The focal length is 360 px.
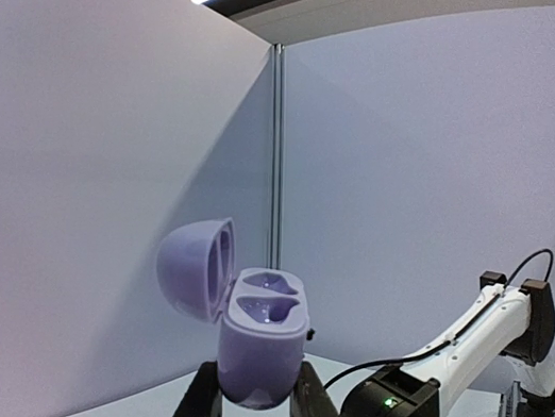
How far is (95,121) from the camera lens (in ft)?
2.023

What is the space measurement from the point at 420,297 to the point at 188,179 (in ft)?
2.115

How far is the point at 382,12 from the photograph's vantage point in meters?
2.291

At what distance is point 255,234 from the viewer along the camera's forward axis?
104.6cm

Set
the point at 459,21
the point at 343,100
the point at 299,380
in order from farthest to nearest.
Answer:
the point at 343,100, the point at 459,21, the point at 299,380

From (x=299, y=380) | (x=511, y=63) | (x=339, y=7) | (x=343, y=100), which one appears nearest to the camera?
(x=299, y=380)

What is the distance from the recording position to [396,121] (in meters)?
0.897

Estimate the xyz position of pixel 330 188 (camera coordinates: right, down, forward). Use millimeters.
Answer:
(148, -55, 1013)

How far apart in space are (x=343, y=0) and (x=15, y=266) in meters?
2.769

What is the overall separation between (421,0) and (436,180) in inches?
77.43

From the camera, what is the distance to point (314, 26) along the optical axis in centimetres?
262.9

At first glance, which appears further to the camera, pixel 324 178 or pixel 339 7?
pixel 339 7

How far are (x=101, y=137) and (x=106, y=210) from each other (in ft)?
0.463

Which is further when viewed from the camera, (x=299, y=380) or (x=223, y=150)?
(x=223, y=150)

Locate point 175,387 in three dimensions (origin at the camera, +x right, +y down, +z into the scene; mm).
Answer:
(-229, 418, 750)

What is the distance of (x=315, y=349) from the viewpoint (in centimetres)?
103.7

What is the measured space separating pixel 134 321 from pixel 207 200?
0.342 m

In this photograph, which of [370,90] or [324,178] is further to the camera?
[324,178]

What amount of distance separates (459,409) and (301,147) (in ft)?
2.683

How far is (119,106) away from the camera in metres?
0.658

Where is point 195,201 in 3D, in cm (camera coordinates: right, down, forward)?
(-19.6, -1.6, 84.8)

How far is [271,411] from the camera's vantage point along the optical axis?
684mm

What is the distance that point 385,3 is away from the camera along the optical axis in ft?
7.450
